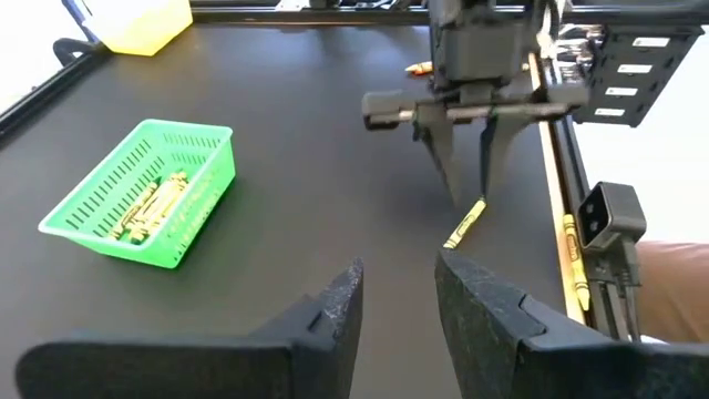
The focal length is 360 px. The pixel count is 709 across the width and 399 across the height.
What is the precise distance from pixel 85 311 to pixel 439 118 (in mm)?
347

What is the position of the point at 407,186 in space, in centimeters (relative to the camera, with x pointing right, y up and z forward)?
(5.1, 1.7, 37.3)

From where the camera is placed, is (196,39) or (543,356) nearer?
(543,356)

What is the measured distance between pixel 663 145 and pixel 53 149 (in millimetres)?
1059

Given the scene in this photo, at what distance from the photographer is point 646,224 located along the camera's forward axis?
0.256 metres

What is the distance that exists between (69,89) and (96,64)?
73mm

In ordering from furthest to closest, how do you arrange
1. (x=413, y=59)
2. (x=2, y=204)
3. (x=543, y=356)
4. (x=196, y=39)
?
(x=196, y=39)
(x=413, y=59)
(x=2, y=204)
(x=543, y=356)

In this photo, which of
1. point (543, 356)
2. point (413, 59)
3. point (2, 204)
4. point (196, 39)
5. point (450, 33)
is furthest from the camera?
point (196, 39)

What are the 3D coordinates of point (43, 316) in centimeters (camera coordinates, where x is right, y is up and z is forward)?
(-27.7, -10.0, 31.4)

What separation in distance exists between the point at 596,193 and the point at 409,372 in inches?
8.01

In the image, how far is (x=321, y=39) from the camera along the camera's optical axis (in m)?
0.597

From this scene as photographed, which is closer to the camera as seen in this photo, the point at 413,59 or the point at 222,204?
the point at 222,204

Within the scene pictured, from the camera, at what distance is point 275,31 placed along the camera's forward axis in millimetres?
630

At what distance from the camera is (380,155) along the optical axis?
406 millimetres

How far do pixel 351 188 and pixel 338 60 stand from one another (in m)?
0.268

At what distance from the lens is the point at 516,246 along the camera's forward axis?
12.50 inches

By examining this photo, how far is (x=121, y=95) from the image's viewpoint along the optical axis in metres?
0.541

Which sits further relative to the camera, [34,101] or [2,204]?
[34,101]

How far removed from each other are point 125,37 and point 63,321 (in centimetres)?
49.4

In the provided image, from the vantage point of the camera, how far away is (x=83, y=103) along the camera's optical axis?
21.12 inches

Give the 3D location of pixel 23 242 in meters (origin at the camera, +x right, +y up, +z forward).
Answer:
(-0.349, -0.041, 0.371)

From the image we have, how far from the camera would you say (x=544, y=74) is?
47.9 cm

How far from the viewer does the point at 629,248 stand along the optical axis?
25.8 cm
